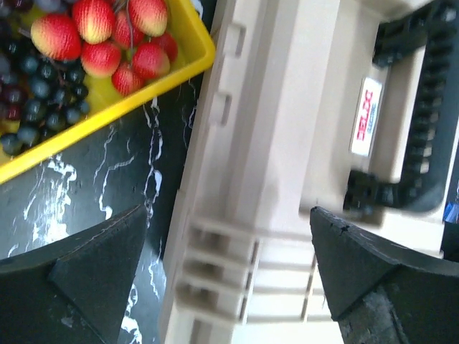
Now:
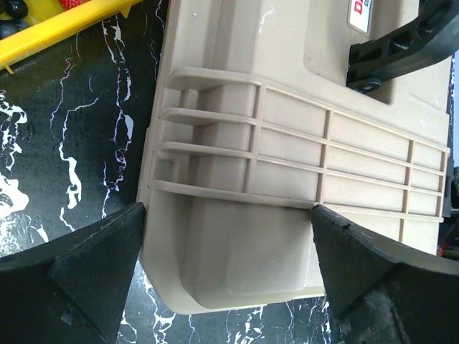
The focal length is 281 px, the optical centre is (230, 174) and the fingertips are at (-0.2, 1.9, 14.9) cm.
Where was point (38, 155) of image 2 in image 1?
[82, 206]
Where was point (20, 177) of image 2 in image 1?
[68, 222]
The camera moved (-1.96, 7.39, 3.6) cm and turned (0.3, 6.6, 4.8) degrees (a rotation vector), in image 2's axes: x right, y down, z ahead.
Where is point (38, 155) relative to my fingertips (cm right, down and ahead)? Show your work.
In image 1: (82, 206)
Lens distortion: small
Corrected for the turn = (82, 206) rotated by (-0.3, -6.6, -4.8) degrees = (41, 224)
Disparity in y = 224 - 155 = 69 px
Pixels from centre = 224 - 174 = 50 px
Depth = (focal length * move down - pixels from centre * move ahead) / disparity = (281 * 7.39 - 50 * 3.6) / 69 = (2076.59 - 180) / 69 = 1896.59 / 69 = 27.5 cm
Right of the camera ≈ -19.1 cm
Down from the camera ≈ -1.9 cm
From the fingertips = (right, down, depth) - fingertips = (-19.1, -1.9, 27.5) - (-0.2, 1.9, 14.9) = (-18.9, -3.8, 12.6) cm
Between the fingers? no
